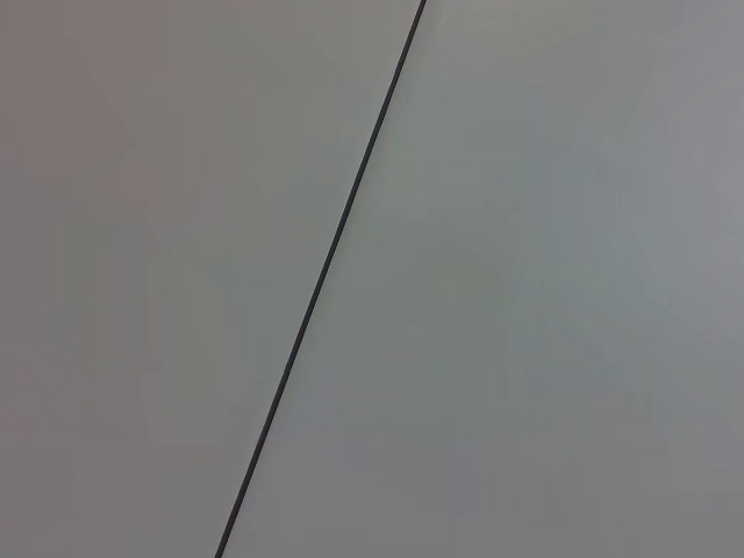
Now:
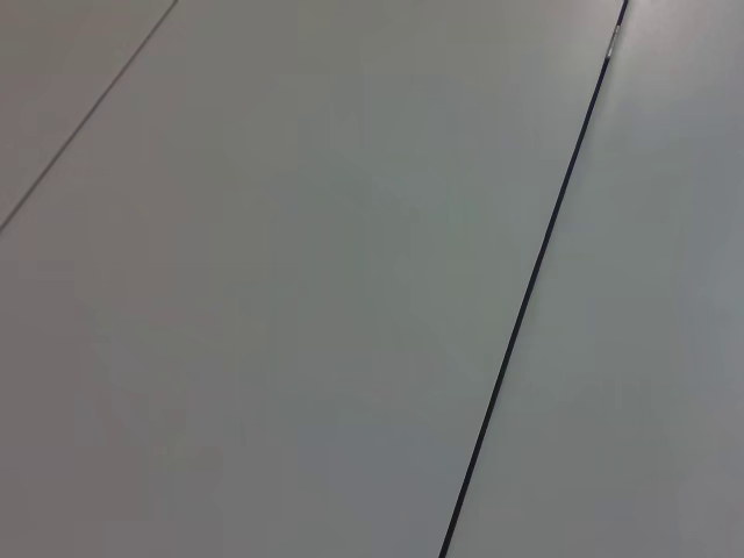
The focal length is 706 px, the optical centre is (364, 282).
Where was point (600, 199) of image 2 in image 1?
[447, 44]
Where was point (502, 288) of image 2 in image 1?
[347, 132]
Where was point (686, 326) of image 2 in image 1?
[518, 168]
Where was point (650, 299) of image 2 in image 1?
[487, 143]
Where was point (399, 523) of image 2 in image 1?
[240, 357]
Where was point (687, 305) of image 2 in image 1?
[521, 149]
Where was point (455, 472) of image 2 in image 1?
[296, 308]
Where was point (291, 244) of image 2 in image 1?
[123, 81]
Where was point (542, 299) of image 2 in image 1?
[386, 143]
